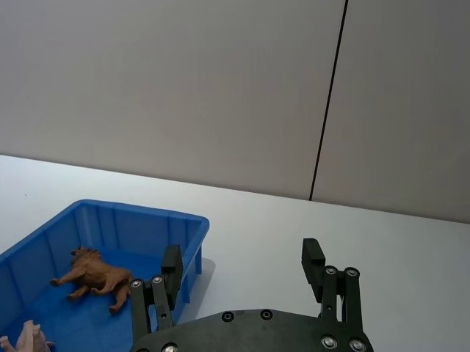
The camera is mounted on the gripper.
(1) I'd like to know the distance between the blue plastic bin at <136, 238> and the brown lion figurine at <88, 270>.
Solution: That's roughly 0.070 m.
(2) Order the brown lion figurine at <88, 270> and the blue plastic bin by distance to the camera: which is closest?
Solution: The brown lion figurine is in front.
